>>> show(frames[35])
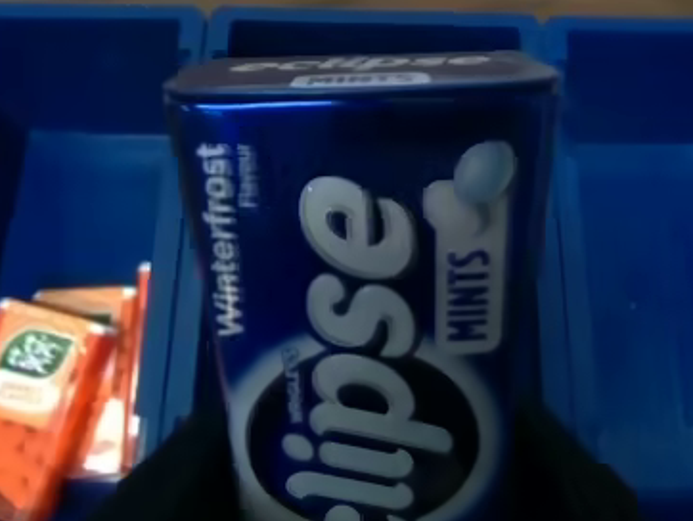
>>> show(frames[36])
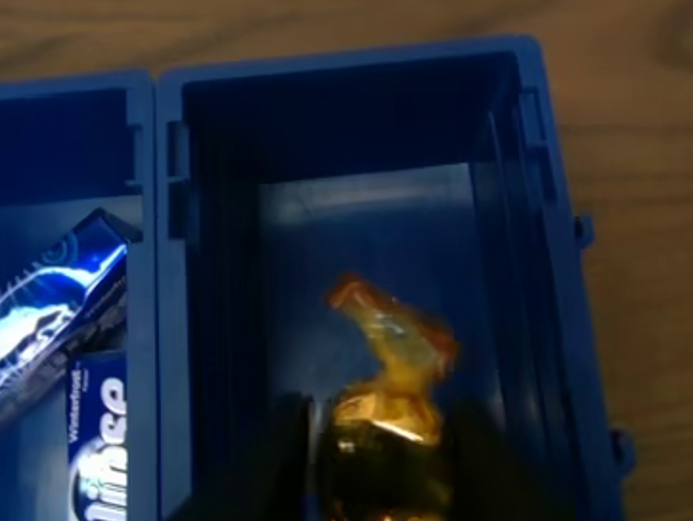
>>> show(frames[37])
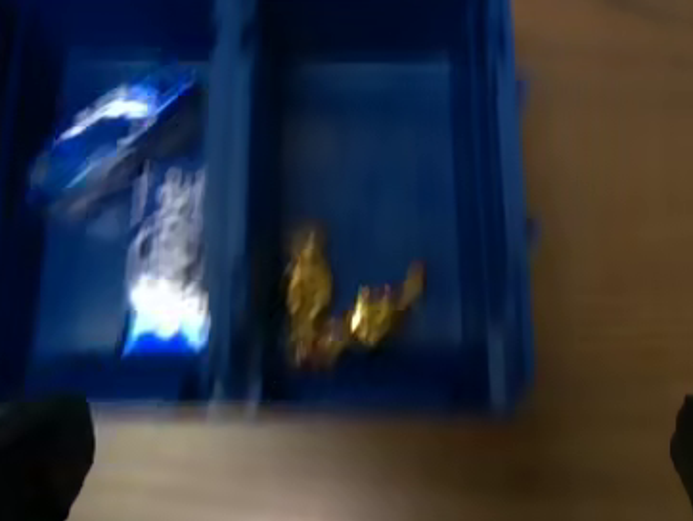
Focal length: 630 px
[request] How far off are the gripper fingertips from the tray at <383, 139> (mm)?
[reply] 196 millimetres
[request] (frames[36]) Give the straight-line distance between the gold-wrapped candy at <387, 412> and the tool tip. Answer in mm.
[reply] 15 millimetres
